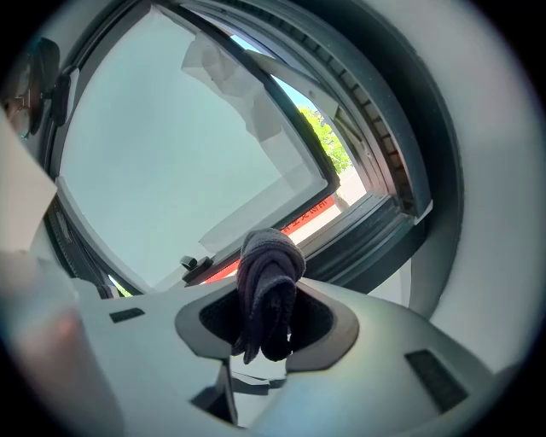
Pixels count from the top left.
Measured from the camera, the spot at pixel x=234, y=169 is 25 centimetres away.
The distance of the spot at pixel x=279, y=241 from the spot at pixel x=175, y=241 is about 35 centimetres.
Between the spot at pixel x=279, y=241 and the spot at pixel x=156, y=208, the one that comes first in depth is the spot at pixel x=279, y=241.
The camera is separated from the spot at pixel x=293, y=206 by 27 centimetres.
The spot at pixel x=206, y=185 is at a depth of 26 centimetres.
From where the picture was taken, the spot at pixel x=299, y=220 is about 27 centimetres away.
From the spot at pixel x=234, y=169 to the spot at pixel x=299, y=220 it is 17 centimetres.
From the look of it, the spot at pixel x=175, y=241 is 30 centimetres from the camera.
